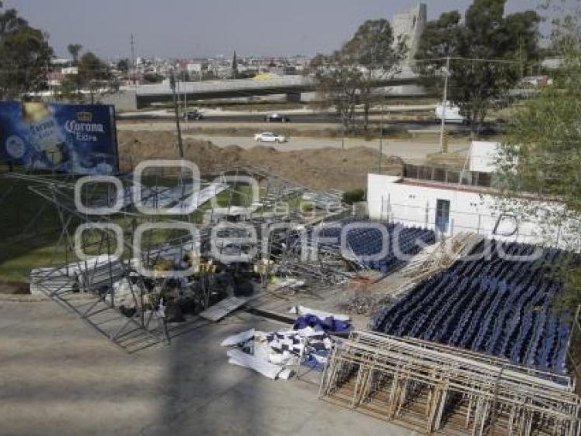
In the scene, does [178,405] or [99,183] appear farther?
[99,183]

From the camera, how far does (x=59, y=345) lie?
14266mm

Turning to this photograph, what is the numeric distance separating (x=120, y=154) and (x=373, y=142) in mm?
25151

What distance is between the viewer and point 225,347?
46.8 feet

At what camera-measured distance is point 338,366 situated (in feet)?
40.0

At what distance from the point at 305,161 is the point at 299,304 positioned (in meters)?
23.3

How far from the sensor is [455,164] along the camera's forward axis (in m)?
39.0

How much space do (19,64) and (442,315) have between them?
65.6 m

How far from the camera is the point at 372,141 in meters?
57.1

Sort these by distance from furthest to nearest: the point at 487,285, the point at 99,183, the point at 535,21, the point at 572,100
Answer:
the point at 535,21 > the point at 99,183 > the point at 487,285 > the point at 572,100

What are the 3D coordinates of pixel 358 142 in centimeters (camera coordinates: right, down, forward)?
(679, -747, 5610)

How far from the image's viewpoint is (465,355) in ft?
40.9

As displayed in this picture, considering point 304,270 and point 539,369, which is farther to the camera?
point 304,270

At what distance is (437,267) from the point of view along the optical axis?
64.0ft

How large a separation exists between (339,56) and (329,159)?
25.6m

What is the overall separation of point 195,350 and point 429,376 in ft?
19.3

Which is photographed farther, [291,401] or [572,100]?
[572,100]

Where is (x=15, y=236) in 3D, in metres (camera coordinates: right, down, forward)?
(-11.51, 0.76, 23.69)

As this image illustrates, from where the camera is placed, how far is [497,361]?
473 inches

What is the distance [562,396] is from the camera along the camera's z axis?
10.4 m

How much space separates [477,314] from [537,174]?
13.7 ft

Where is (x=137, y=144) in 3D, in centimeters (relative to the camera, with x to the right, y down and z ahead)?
(-1212, -583, 4477)

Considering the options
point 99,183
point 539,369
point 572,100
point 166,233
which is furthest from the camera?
point 99,183
